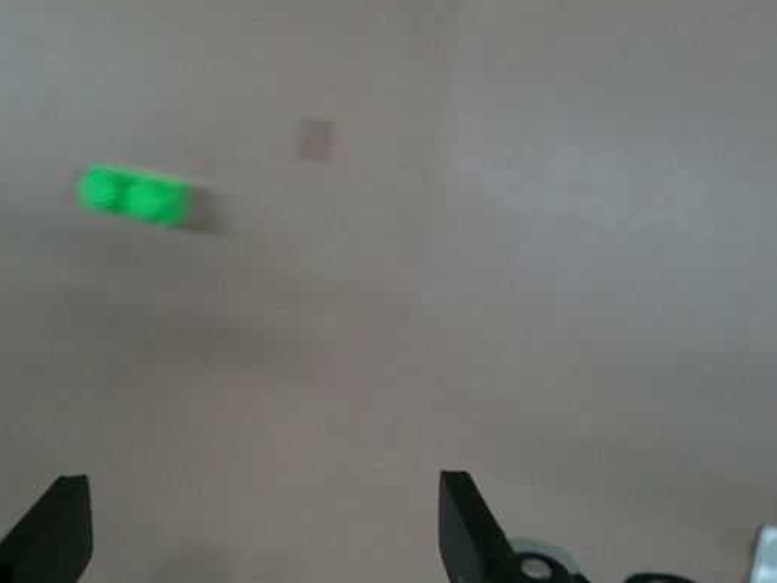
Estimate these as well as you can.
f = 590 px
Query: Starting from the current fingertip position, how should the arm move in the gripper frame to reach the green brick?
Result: left 12.2 centimetres / up 9.0 centimetres / forward 24.7 centimetres
